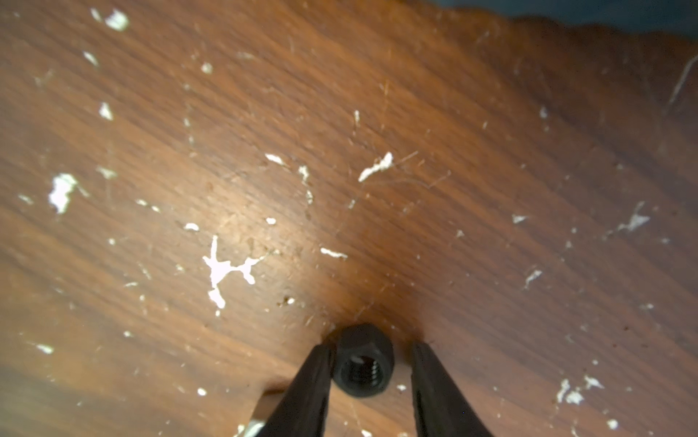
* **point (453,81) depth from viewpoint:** 7.4 cm
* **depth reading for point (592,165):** 7.9 cm
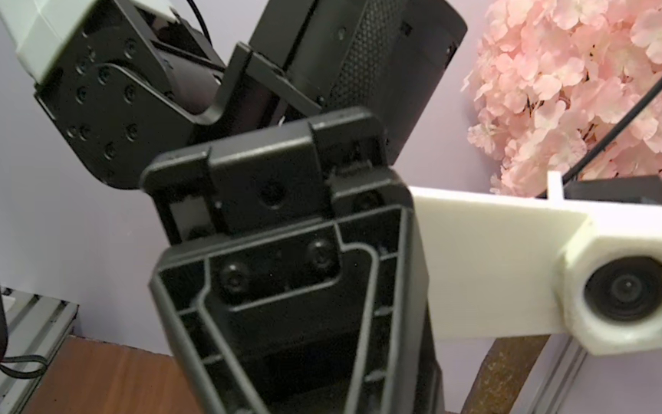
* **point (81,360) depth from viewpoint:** 61.3 cm
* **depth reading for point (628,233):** 13.8 cm
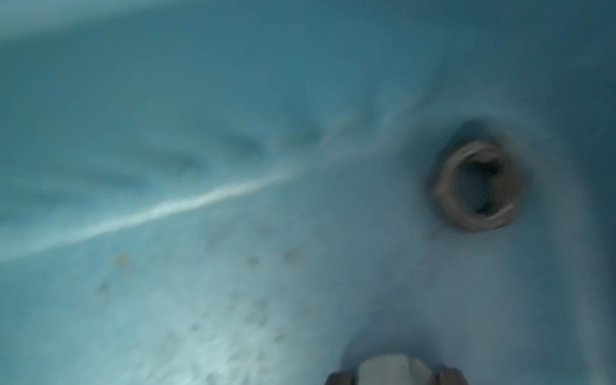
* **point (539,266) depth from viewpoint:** 8.9 cm
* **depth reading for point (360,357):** 9.7 cm
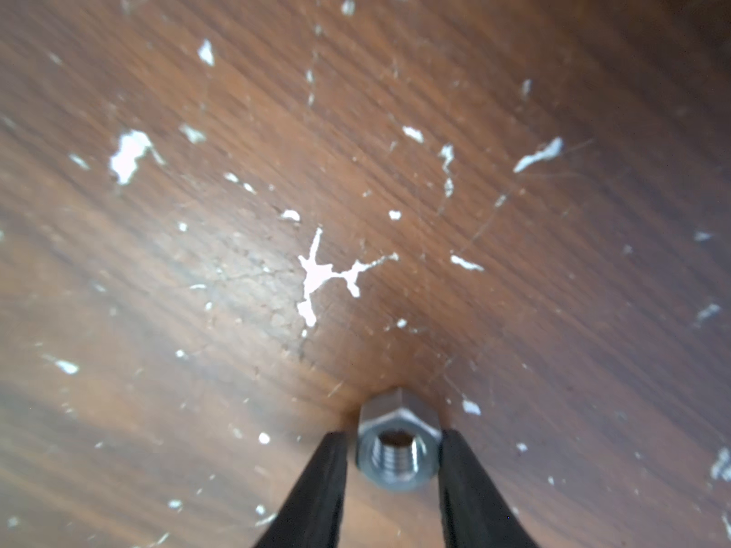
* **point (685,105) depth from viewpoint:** 7.3 cm
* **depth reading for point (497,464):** 9.7 cm
